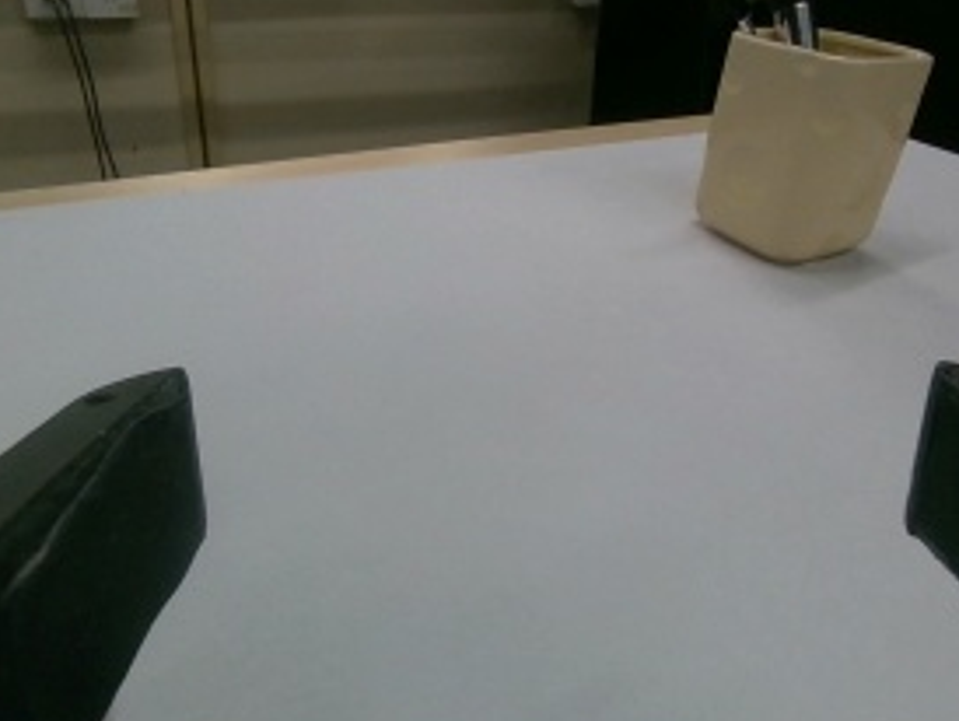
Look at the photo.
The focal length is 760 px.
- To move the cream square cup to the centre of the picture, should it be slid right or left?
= left
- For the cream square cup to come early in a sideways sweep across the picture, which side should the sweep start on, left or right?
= right
